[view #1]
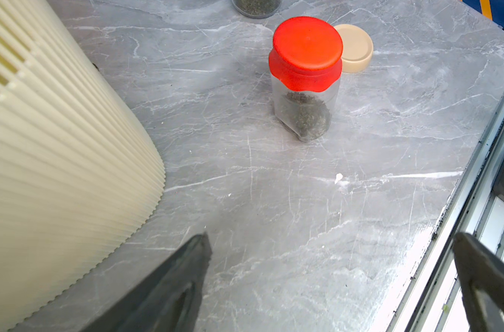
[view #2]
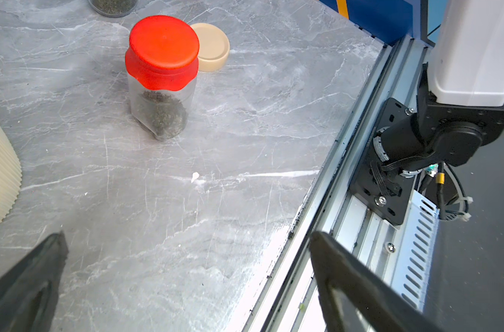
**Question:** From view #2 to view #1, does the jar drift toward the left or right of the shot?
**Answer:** right

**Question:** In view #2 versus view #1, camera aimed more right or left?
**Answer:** right

